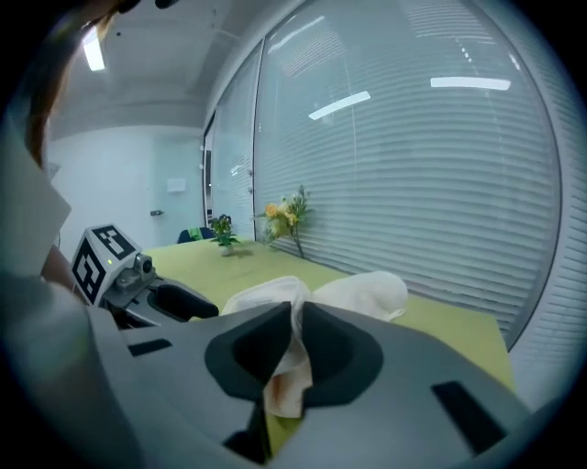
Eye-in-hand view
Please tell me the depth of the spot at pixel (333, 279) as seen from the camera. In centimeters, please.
34.9

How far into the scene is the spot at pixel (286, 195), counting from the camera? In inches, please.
21.3

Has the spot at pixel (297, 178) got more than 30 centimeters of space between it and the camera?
yes

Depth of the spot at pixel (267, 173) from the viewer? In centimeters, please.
61.3

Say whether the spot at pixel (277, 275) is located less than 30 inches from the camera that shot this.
yes

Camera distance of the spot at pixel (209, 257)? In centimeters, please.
49.6

